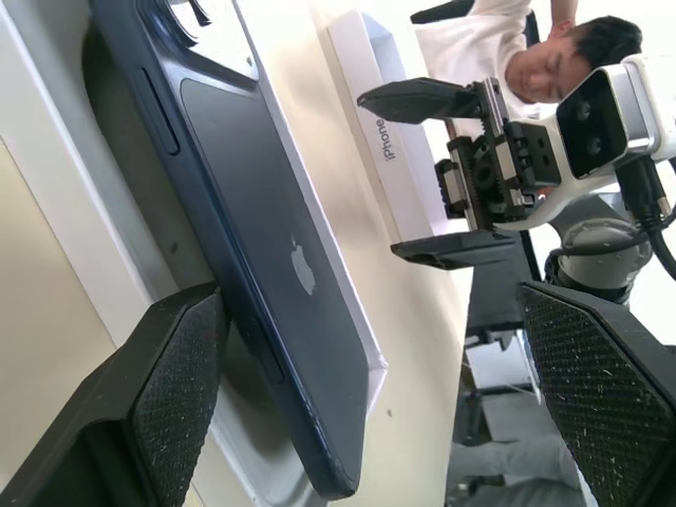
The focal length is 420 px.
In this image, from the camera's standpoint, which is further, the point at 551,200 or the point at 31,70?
the point at 551,200

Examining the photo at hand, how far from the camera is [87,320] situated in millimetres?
97

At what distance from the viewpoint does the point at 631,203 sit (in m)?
0.194

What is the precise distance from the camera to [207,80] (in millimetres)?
111

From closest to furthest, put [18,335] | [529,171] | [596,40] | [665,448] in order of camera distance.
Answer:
[665,448] < [18,335] < [529,171] < [596,40]

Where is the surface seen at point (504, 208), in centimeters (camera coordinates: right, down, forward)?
(9.3, -2.6, 23.2)

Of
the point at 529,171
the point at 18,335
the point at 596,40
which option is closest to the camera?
the point at 18,335

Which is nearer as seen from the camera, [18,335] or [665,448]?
[665,448]

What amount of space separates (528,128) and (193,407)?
0.215 metres

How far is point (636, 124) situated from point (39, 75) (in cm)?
21.6

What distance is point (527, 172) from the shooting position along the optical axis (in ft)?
0.704

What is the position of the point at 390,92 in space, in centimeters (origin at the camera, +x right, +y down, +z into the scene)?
(2.8, -8.8, 22.4)

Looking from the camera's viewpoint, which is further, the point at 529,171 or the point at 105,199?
the point at 529,171

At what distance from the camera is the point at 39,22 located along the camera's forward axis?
0.310ft

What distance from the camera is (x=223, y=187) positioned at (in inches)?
3.79

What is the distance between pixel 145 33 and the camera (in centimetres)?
9.0

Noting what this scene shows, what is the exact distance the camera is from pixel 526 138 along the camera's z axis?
0.713 ft

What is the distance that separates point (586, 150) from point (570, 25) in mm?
959

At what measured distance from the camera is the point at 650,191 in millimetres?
186

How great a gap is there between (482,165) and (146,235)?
7.40 inches

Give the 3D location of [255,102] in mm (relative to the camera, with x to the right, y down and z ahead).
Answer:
(-30, -55, 148)

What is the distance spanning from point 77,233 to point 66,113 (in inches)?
1.15
